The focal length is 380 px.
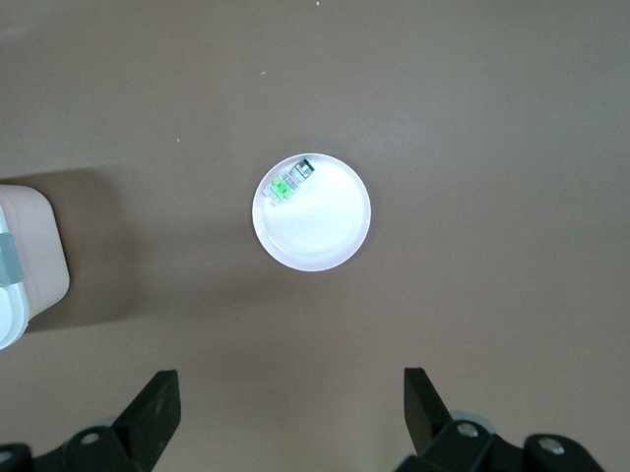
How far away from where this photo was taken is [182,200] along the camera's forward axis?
1.997 feet

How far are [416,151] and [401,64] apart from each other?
5.23 inches

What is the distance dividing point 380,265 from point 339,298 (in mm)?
87

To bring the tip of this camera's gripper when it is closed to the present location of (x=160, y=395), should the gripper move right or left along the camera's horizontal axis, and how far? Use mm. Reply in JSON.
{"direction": "left", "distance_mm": 43}

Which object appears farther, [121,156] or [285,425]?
[285,425]

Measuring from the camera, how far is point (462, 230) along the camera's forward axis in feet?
2.008

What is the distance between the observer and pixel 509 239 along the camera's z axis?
0.614 meters

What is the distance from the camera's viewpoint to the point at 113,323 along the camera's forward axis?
2.111 ft

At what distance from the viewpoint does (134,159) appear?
0.599 meters

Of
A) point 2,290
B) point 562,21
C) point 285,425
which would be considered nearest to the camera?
point 2,290

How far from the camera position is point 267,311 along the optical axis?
637mm

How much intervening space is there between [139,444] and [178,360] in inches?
23.09

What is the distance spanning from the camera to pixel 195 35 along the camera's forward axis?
56.7cm

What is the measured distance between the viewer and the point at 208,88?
580 mm

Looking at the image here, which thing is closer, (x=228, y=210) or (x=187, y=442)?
(x=228, y=210)

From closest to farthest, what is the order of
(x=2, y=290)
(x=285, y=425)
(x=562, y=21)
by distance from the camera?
1. (x=2, y=290)
2. (x=562, y=21)
3. (x=285, y=425)

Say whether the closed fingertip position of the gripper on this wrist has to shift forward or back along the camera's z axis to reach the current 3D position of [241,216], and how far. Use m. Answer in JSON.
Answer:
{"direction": "forward", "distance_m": 0.448}

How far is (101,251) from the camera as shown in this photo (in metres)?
0.623

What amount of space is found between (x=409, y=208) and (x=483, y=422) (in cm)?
40.3

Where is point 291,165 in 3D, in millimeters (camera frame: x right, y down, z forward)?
(-39, -111, 587)

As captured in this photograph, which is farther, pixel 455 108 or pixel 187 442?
pixel 187 442

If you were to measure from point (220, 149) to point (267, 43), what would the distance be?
174 millimetres

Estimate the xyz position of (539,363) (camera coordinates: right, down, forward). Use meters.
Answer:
(0.383, 0.216, 0.649)

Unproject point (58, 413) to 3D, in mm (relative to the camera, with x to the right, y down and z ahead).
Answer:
(-461, 314, 672)

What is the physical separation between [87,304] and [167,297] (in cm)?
13.9

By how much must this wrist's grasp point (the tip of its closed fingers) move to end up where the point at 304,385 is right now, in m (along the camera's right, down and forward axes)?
(-0.011, 0.198, 0.495)

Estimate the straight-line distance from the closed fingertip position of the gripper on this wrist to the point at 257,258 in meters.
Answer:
0.468
